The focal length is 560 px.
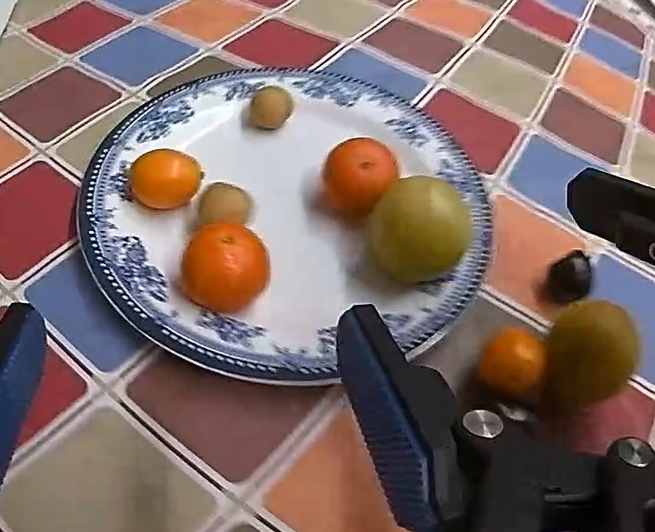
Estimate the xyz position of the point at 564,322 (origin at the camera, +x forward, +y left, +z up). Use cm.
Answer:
(23.1, -10.5, -2.8)

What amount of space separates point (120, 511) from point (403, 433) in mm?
153

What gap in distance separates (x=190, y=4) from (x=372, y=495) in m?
0.40

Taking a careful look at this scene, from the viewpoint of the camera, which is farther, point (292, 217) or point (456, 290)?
point (292, 217)

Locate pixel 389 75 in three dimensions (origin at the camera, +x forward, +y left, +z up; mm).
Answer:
(384, -48, 133)

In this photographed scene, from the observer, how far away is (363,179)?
273 mm

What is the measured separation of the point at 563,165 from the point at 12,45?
0.42 metres

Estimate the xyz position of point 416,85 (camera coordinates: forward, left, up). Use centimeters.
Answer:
(38.1, -6.6, 12.4)

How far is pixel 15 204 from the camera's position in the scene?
0.898 feet

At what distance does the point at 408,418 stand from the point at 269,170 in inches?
9.27

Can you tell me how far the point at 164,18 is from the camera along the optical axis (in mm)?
407

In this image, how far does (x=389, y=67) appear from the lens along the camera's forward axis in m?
0.39

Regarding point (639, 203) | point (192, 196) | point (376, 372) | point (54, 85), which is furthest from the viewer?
point (54, 85)

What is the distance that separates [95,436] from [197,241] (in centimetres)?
9.4

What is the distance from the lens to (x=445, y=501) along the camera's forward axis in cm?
7.6

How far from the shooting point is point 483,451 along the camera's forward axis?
0.08 m

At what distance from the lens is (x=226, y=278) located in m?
0.23

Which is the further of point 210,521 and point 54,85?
point 54,85

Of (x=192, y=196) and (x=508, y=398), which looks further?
(x=192, y=196)

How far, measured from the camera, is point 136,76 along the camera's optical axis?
1.162 ft

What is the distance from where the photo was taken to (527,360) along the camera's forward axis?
0.738 ft

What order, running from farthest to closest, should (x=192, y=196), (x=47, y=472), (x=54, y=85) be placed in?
(x=54, y=85)
(x=192, y=196)
(x=47, y=472)

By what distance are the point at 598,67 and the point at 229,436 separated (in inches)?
16.93
